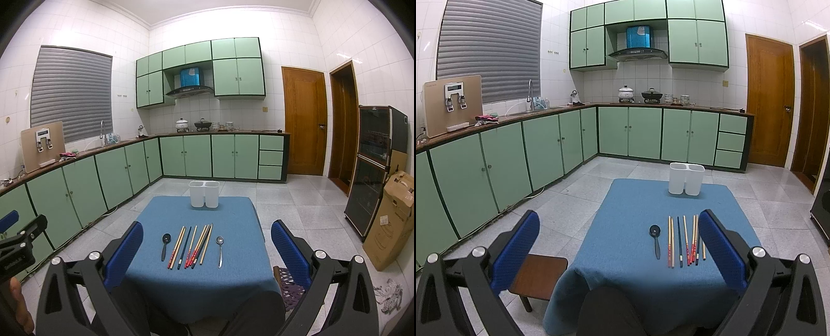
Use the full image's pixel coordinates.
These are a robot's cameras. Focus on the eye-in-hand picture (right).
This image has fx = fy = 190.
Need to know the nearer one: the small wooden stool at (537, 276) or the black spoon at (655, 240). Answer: the black spoon
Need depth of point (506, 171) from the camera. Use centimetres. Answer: 139 centimetres
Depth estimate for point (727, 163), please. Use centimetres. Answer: 229 centimetres
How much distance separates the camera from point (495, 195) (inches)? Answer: 51 inches
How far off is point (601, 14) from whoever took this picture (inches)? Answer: 86 inches
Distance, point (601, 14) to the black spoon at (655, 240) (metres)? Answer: 3.03 metres
